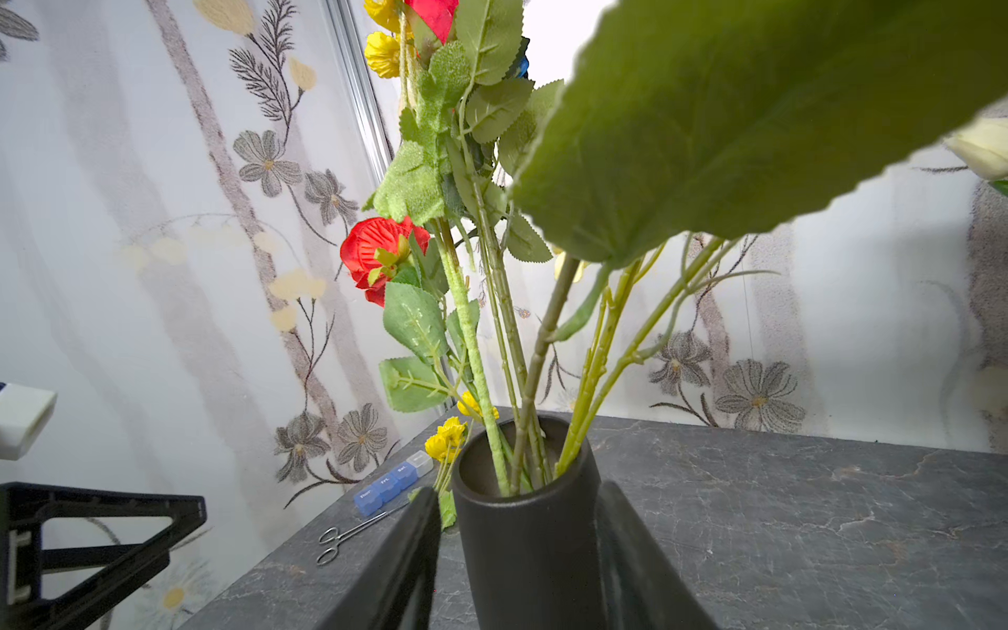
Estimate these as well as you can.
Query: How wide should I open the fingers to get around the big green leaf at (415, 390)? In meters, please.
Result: Around 0.030 m.
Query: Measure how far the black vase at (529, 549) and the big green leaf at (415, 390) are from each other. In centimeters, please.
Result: Around 10.4 cm.
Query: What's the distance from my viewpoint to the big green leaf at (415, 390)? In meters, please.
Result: Around 0.216 m.
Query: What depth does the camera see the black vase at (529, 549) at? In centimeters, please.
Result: Around 15.4 cm.
